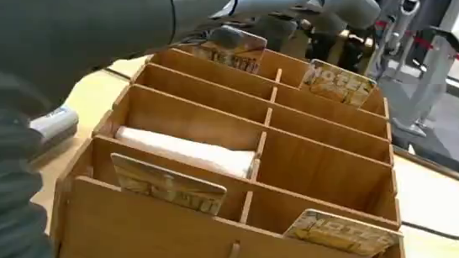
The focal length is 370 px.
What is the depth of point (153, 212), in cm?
19.9
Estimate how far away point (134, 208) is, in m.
0.198
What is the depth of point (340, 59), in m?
2.169
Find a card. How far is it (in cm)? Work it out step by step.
Pixel: (149, 180)
Endpoints: (115, 169), (222, 201)
Apparent size = sqrt((222 - 115)^2 + (201 - 169)^2) = 112 px
True size ≈ 5.4 cm
Distance from the camera = focal length * true size / apparent size = 370 * 5.4 / 112 = 17.8 cm
